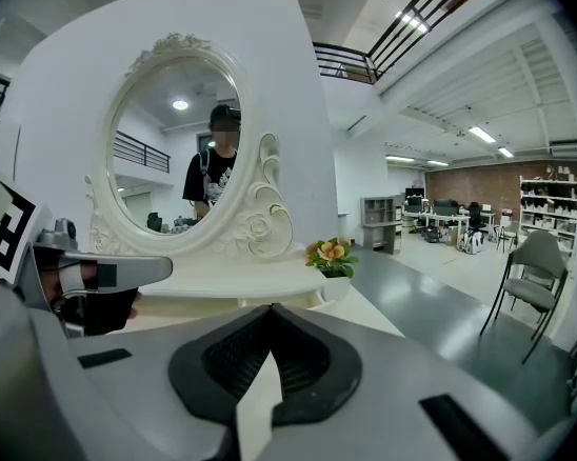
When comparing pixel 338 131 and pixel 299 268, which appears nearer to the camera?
pixel 299 268

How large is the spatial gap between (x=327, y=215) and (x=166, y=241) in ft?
1.423

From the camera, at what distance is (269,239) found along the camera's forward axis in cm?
38.1

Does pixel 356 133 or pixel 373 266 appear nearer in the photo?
pixel 373 266

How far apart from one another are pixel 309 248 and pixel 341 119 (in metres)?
3.420

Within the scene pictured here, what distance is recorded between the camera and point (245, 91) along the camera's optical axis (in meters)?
0.313

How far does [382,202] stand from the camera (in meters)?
3.528

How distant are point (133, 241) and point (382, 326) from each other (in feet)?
2.049

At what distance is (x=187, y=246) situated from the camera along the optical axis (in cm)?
34.3

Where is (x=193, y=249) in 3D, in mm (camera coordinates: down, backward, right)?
(50, -351, -234)

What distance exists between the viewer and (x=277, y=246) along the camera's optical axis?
15.29 inches

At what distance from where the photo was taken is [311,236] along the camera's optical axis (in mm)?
435

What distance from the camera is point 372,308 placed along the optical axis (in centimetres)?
32.3

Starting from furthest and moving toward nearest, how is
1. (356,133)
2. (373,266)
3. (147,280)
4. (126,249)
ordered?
(356,133) > (373,266) > (126,249) > (147,280)

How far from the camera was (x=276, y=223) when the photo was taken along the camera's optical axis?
14.96 inches

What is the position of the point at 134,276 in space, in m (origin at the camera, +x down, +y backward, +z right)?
(0.040, -0.095, -0.127)

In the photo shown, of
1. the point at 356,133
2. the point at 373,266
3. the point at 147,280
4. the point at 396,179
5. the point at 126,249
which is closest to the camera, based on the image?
the point at 147,280

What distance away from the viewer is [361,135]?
3302 millimetres

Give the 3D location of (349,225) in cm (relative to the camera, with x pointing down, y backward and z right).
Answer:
(-10.3, -354.1, 137.7)

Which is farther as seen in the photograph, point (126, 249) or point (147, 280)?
point (126, 249)

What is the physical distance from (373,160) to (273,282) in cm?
415.6

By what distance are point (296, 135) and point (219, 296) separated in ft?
1.382

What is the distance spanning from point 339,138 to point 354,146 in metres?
0.401
